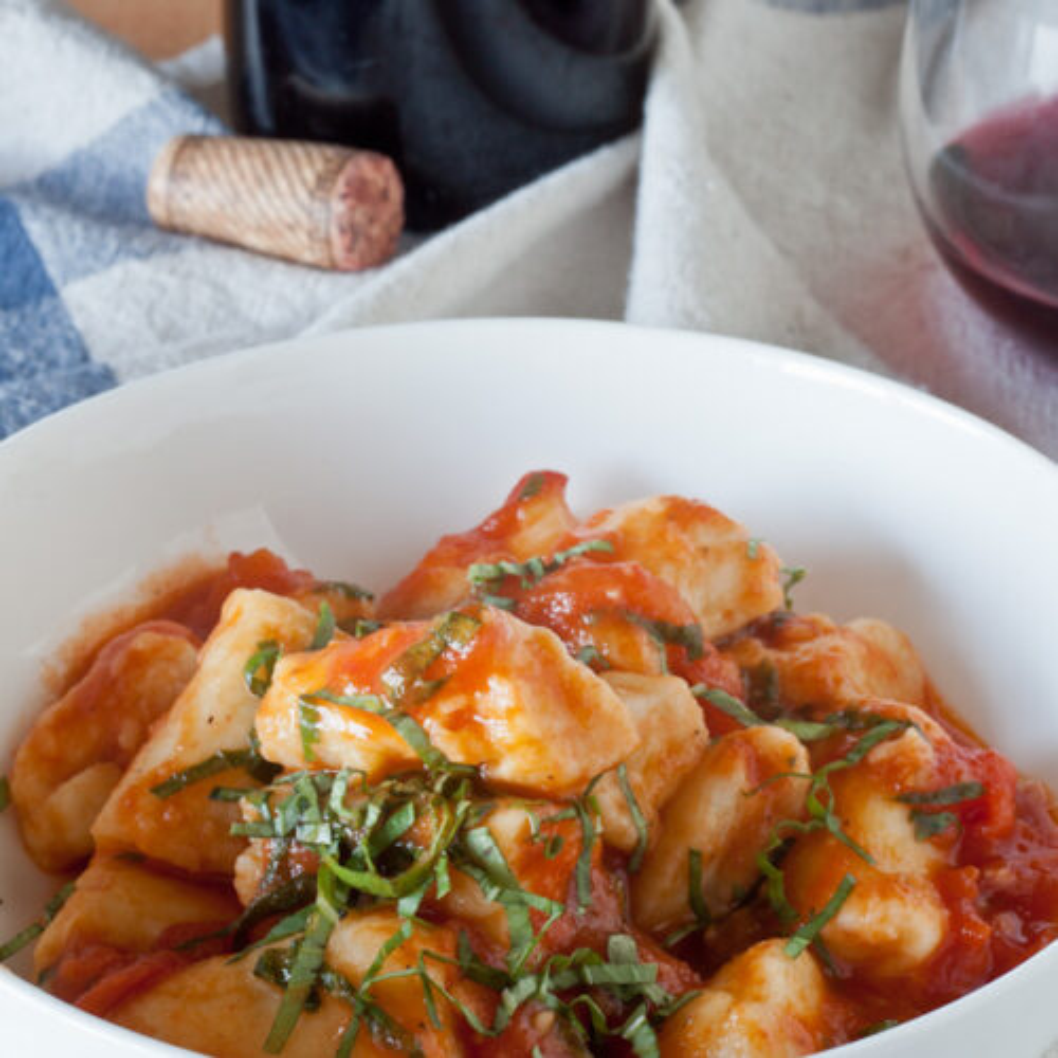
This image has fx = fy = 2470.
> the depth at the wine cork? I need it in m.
Around 0.403 meters.
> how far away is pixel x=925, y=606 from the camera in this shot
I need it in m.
Around 0.333 meters.
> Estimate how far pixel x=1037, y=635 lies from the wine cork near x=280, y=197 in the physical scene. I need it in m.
Around 0.152 meters.
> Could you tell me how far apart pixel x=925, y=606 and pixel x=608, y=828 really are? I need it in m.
Around 0.076 meters.
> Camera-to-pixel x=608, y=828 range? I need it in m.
Around 0.276 meters.
